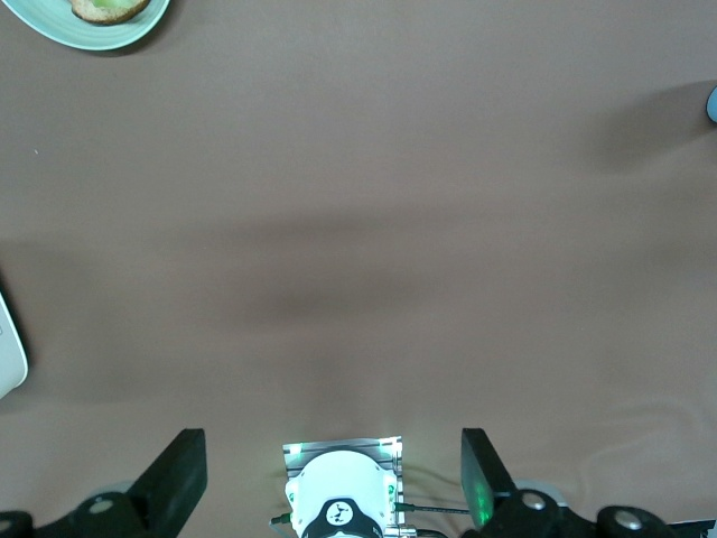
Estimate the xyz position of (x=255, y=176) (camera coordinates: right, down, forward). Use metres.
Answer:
(-0.134, -0.124, 0.550)

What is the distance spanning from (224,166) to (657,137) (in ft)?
1.842

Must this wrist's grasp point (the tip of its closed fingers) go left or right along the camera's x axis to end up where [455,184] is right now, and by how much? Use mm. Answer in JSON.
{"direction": "right", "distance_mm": 133}

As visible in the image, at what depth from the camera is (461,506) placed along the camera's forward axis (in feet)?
2.572

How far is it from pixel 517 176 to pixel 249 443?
574 millimetres

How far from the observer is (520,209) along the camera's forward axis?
58.8 cm

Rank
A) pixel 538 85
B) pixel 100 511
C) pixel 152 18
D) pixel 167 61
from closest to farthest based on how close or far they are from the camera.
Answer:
pixel 100 511 < pixel 152 18 < pixel 167 61 < pixel 538 85

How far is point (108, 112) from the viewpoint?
511 millimetres

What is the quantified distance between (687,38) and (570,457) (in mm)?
654

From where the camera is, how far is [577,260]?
0.622m

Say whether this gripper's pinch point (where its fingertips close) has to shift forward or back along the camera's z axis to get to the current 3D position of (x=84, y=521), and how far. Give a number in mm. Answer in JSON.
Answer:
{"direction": "back", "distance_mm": 66}

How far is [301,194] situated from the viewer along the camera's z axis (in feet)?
1.842

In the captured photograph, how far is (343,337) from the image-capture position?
642mm

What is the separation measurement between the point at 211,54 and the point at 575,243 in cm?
53.3

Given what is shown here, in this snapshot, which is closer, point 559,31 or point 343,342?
point 559,31

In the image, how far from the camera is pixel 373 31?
49.9cm

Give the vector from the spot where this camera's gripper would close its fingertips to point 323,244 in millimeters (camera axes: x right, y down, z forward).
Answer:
(-42, -102, 424)

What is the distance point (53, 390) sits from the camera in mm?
643

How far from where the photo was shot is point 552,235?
0.605 metres

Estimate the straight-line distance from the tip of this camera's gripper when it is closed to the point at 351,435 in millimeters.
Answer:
581

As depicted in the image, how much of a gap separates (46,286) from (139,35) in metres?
0.353

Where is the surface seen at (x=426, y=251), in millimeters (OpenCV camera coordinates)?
(89, -31, 601)

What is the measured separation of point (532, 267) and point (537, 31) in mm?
301

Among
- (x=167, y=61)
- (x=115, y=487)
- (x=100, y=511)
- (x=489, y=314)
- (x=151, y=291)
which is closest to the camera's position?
(x=100, y=511)

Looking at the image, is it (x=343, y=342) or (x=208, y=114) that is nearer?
(x=208, y=114)

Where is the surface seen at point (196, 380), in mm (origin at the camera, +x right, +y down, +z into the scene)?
(-250, 161, 653)

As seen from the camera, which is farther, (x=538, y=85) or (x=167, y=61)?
(x=538, y=85)
